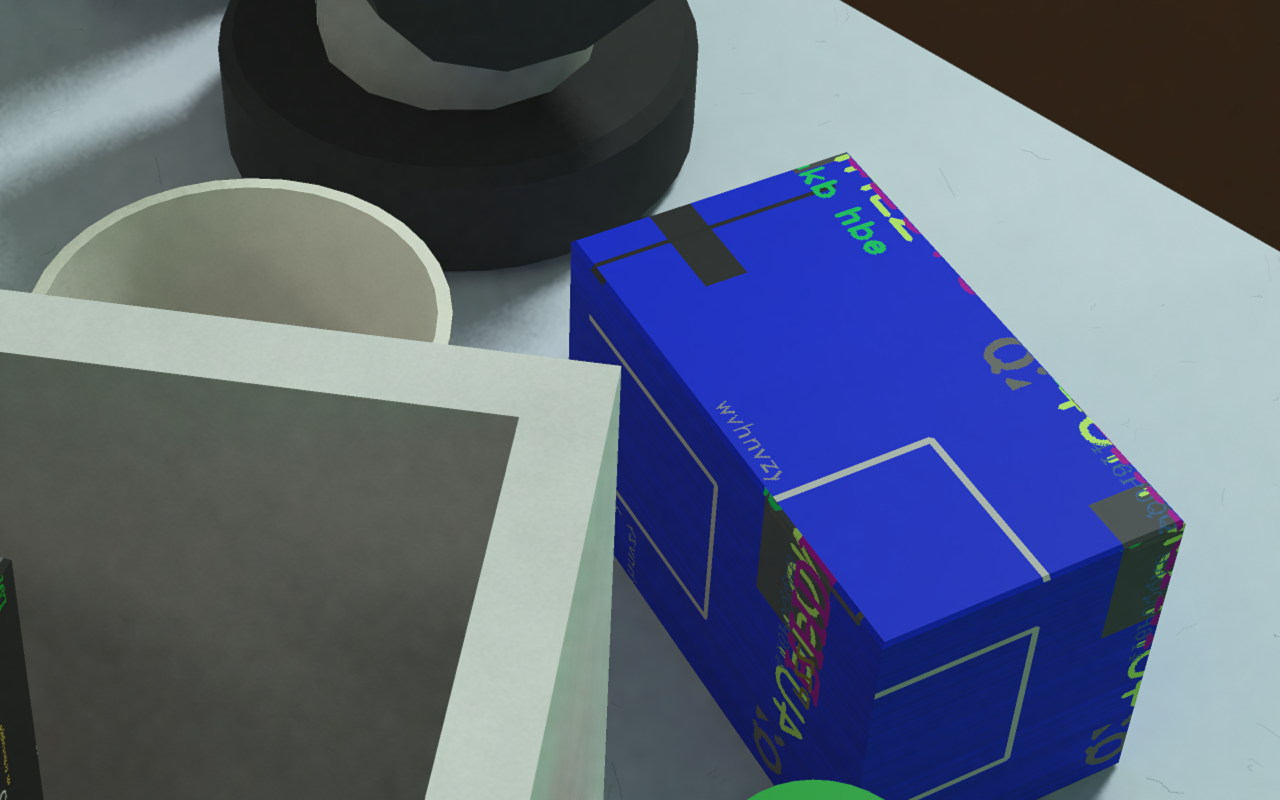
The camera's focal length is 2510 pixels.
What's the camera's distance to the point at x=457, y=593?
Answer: 409 mm
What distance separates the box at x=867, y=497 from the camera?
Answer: 492 mm
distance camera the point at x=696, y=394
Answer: 511 mm
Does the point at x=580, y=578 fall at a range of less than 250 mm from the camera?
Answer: No
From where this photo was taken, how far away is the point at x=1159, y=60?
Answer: 975 mm
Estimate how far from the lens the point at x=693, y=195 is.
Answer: 677 mm
